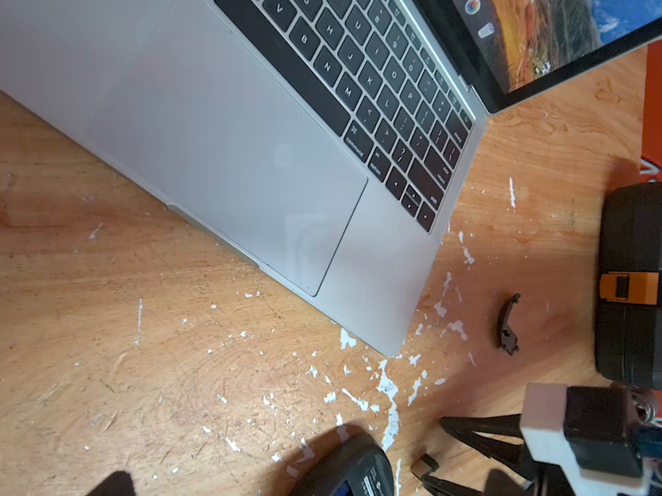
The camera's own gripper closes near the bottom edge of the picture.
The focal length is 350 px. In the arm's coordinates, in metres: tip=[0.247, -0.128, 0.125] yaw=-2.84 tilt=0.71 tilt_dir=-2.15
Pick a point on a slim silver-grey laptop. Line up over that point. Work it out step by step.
Slim silver-grey laptop: pixel (292, 107)
Spot straight below the gripper: (188, 385)
Error right in the image ≈ 0.056 m
Error up in the image ≈ 0.142 m
Image right, in the arm's axes = (cos(yaw), sin(yaw)) = (cos(-2.84), sin(-2.84)) = (-0.955, -0.297)
Image up, in the arm's axes = (-sin(yaw), cos(yaw)) = (0.297, -0.955)
Move = error right × image right + error up × image up = 0.056 × (-0.955, -0.297) + 0.142 × (0.297, -0.955) = (-0.011, -0.152) m
New position = tip + move = (0.247, -0.128) + (-0.011, -0.152) = (0.236, -0.280) m
Distance to move = √((-0.011)² + (-0.152)²) = 0.152 m
Lined up already (within 0.02 m)? 0.152 ≥ 0.02, so no
